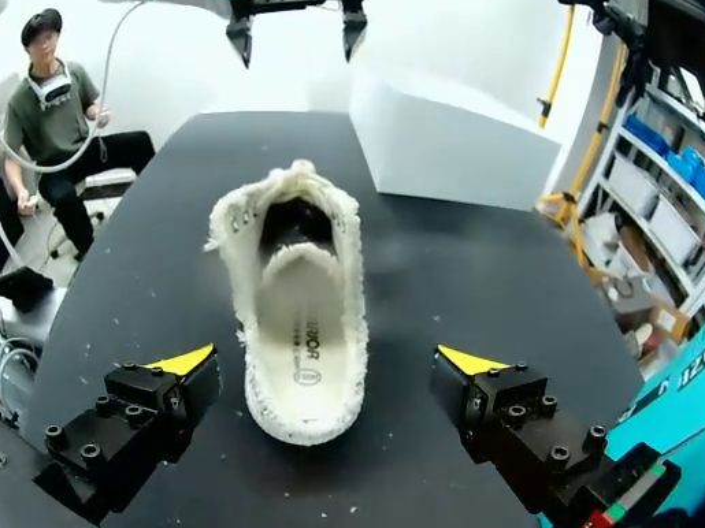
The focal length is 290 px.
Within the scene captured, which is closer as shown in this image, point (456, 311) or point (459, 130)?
point (456, 311)

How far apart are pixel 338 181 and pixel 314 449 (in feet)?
1.103

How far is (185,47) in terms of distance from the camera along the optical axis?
95.8cm

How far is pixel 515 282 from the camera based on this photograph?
30.5cm

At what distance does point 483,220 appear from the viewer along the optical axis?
38.7 centimetres

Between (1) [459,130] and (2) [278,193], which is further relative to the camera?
(1) [459,130]

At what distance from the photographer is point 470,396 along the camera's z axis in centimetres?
7.8

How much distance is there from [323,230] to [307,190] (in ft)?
0.138

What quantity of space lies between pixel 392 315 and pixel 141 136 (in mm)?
1352

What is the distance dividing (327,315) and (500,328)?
17.3cm

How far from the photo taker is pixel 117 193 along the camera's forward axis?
1443 millimetres

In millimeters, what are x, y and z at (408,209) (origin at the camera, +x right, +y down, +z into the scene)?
(74, -70, 371)

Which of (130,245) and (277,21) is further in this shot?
(277,21)

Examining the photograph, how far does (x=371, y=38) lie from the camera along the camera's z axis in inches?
45.23

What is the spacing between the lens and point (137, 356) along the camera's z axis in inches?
6.69

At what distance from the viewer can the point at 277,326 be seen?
0.618ft

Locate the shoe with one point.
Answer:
[296,309]

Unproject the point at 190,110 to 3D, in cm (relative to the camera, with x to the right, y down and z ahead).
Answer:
(-86.6, -83.6, 122.9)
